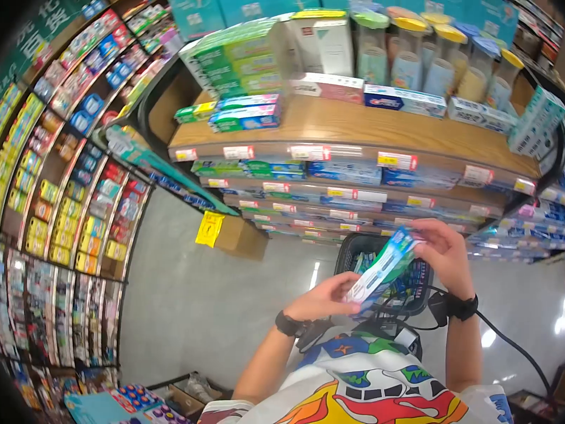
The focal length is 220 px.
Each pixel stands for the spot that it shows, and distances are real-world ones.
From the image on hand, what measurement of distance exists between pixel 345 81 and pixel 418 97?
7.50 inches

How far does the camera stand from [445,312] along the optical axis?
27.4 centimetres

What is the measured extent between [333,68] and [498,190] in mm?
654

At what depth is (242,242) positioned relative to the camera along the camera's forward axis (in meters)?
1.328

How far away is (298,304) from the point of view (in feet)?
1.238

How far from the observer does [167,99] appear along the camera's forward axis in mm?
716

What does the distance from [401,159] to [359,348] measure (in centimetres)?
42.4

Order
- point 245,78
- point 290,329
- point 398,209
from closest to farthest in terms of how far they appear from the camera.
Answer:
point 290,329, point 245,78, point 398,209

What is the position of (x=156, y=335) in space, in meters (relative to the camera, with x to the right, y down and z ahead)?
(-1.330, 1.259, 1.696)

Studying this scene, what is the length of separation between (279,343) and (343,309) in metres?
0.147

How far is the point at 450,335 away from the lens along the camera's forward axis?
0.892 ft

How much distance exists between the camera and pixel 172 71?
563mm

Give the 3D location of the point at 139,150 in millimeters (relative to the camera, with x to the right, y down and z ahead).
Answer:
(-578, -245, 707)

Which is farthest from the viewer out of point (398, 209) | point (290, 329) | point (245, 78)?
point (398, 209)

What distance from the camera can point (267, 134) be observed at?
0.528 meters

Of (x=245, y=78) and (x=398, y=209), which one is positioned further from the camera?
(x=398, y=209)

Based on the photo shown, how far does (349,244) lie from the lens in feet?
3.443

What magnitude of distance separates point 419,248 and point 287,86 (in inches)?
20.16

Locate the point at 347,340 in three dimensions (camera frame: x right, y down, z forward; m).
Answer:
(0.145, 0.293, 0.417)

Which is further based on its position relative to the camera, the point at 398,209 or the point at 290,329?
the point at 398,209

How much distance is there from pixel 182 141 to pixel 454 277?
77.4 cm

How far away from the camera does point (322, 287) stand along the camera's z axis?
37.7 cm
